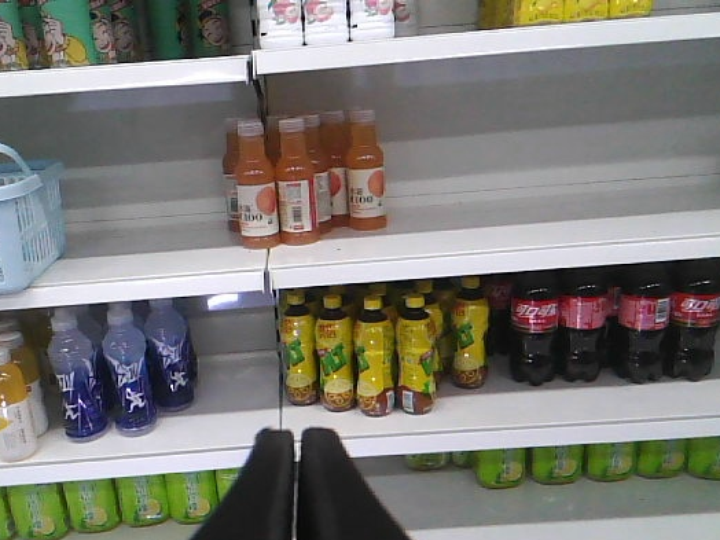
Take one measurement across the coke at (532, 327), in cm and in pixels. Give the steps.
Physical size ≈ 7.2 cm
Endpoints: (512, 327), (556, 328)
Size in the image = sqrt((556 - 512)^2 + (328 - 327)^2) = 44 px
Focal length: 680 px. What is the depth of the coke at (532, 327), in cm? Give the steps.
Distance = focal length * physical size / size in the image = 680 * 7.2 / 44 = 111.3 cm
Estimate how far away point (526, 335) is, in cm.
117.5
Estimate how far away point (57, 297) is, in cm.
100.1
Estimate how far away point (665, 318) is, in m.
1.147
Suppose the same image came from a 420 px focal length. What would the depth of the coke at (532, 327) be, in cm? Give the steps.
Distance = focal length * physical size / size in the image = 420 * 7.2 / 44 = 68.7 cm
